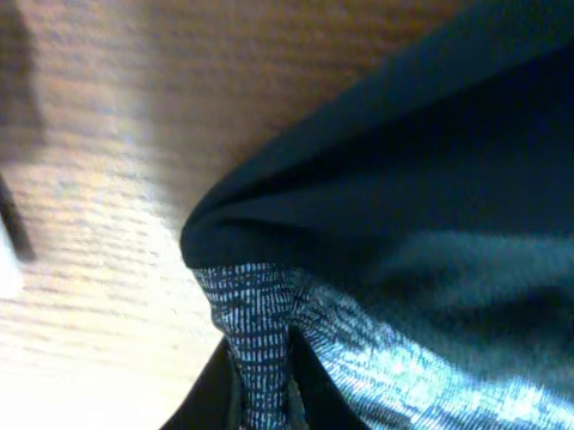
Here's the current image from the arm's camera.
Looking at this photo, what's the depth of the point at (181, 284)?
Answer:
9.8 cm
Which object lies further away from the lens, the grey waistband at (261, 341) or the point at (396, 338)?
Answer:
the point at (396, 338)
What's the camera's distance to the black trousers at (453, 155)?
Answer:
8.4 cm
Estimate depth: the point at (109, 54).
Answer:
7.1 cm
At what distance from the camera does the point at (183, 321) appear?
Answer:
10.5 cm
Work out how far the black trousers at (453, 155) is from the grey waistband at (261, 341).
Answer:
5.7 cm
